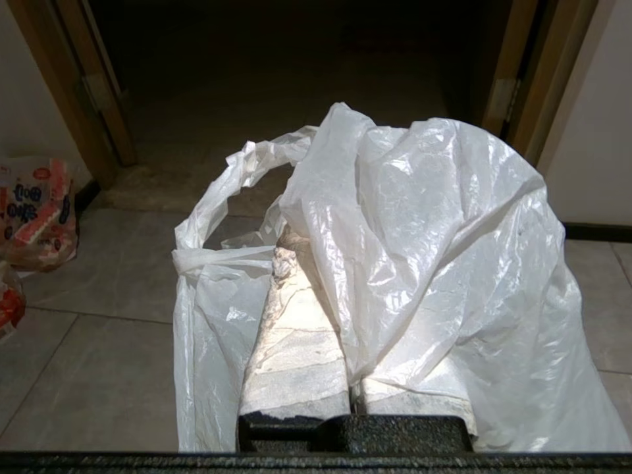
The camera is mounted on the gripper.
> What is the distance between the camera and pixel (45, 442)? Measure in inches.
It's 28.8 inches away.
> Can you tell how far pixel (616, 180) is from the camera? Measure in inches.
I'd say 37.2 inches.
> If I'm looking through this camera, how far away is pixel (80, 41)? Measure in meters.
Around 1.089 meters.
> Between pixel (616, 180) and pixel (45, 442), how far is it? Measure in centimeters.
roughly 125.1 centimeters
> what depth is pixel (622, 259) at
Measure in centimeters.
The camera is 101.0 centimeters from pixel (622, 259).
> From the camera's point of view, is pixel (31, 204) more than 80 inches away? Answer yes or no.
No
